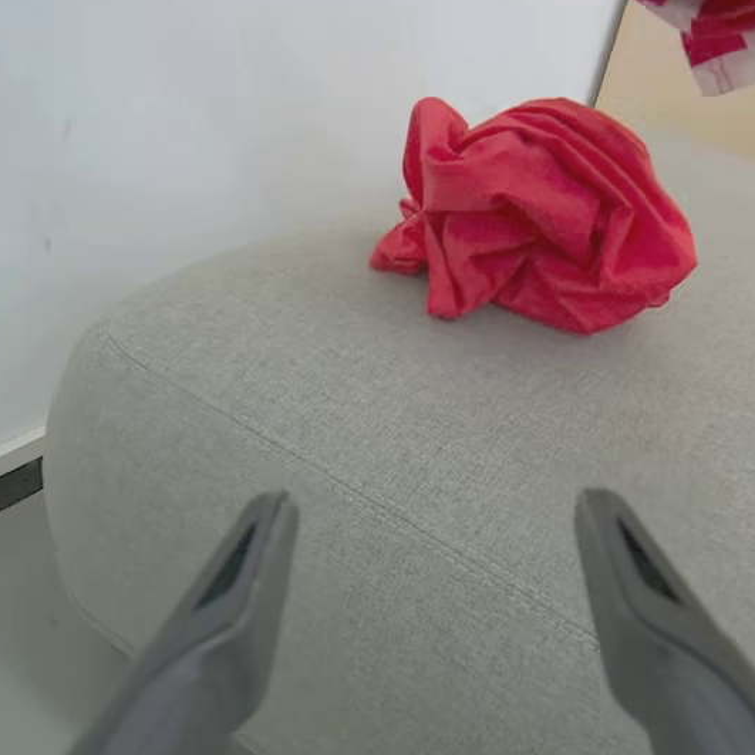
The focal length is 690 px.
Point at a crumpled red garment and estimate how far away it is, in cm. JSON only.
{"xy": [539, 213], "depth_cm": 37.3}
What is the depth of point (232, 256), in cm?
47.9
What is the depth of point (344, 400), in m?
0.373
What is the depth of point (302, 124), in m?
0.808
